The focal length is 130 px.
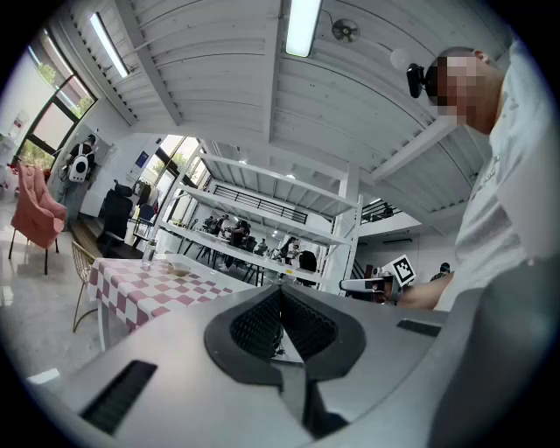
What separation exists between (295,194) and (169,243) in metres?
5.646

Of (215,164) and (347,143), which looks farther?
(347,143)

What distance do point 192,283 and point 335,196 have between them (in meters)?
1.460

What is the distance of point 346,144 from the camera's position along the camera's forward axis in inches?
68.78

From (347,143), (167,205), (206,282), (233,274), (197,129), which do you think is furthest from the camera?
(233,274)

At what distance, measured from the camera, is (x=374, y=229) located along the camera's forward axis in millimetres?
4029

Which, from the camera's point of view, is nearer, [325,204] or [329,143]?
[325,204]

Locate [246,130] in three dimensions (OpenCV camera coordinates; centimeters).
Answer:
(-57.2, -159.6, 200.5)

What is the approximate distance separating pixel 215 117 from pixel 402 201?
390.7 cm

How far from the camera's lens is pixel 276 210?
6.280m

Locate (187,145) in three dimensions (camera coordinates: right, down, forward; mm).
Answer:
(-4093, -3435, 4744)

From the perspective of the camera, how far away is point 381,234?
3.841 metres

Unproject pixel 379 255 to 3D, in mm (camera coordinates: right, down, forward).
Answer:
(3791, 1281, 4237)

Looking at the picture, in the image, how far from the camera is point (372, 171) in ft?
6.673

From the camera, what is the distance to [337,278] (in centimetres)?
160.2

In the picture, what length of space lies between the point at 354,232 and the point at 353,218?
612 millimetres

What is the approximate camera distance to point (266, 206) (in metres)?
6.225

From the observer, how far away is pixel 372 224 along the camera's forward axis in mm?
4242

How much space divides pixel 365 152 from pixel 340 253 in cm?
161.5

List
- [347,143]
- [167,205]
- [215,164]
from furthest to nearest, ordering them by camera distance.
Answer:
[347,143] → [215,164] → [167,205]

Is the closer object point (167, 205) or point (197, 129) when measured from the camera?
point (167, 205)

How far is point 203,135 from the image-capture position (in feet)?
6.603

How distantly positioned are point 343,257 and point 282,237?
5.213 meters
